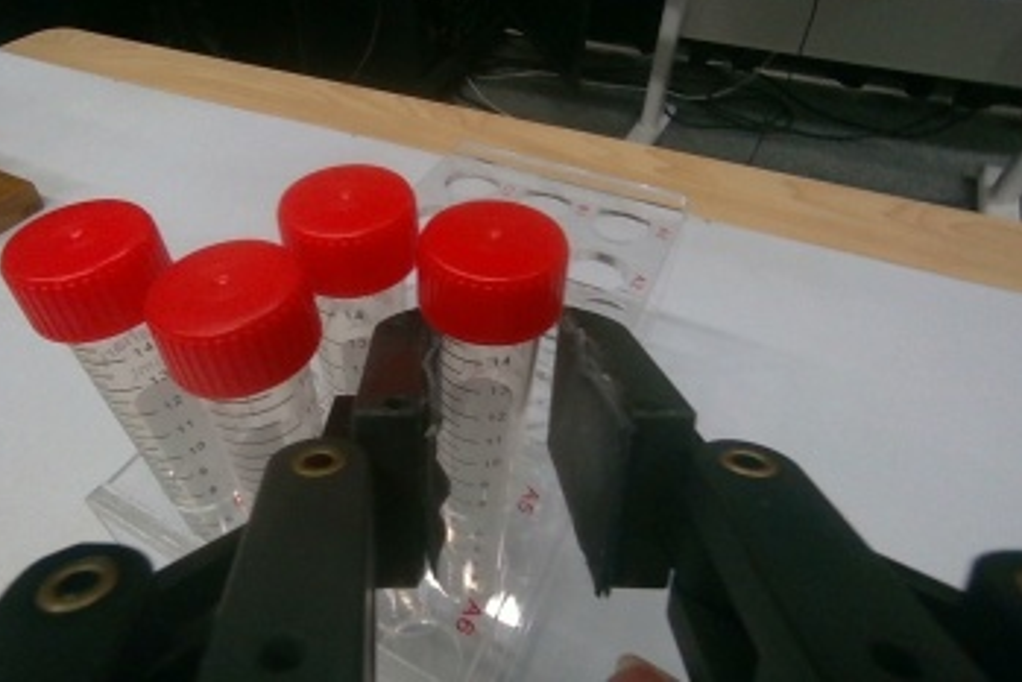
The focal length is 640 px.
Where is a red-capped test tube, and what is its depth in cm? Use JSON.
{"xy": [232, 320], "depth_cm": 7.6}
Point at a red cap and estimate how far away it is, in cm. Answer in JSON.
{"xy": [86, 256], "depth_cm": 8.5}
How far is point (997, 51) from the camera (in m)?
1.221
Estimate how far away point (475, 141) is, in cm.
40.5
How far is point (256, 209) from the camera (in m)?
0.321
